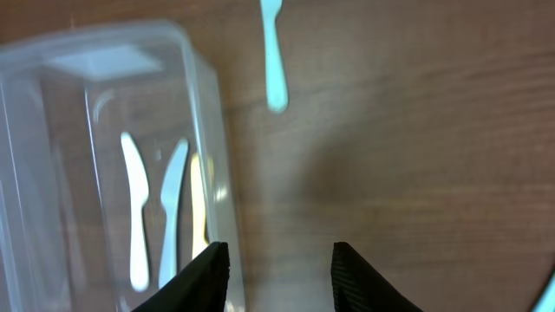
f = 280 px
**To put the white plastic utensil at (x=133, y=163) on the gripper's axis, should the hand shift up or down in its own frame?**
down

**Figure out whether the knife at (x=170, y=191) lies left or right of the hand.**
left

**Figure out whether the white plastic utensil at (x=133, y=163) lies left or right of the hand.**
left

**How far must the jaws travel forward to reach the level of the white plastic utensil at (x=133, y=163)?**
20.7 cm

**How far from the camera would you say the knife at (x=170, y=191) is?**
30.6 cm

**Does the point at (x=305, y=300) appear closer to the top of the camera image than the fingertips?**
no

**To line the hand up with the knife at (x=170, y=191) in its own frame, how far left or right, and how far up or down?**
11.5 cm to the left and 9.2 cm down

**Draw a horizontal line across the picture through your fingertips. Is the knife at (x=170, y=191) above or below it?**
above

